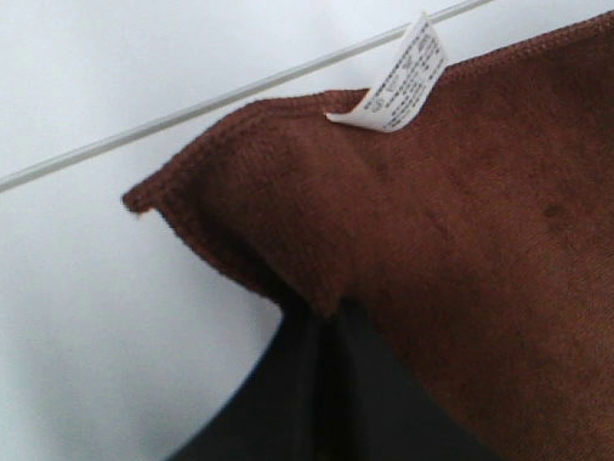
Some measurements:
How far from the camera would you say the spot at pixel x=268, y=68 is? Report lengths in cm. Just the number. 24.6
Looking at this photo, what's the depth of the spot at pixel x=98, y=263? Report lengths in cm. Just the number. 21.9
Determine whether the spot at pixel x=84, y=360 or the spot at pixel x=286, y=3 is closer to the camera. spot at pixel x=84, y=360
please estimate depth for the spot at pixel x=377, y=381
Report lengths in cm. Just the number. 8.7
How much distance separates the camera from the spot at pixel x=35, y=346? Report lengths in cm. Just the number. 21.0
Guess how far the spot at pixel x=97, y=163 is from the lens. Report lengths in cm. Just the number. 23.0
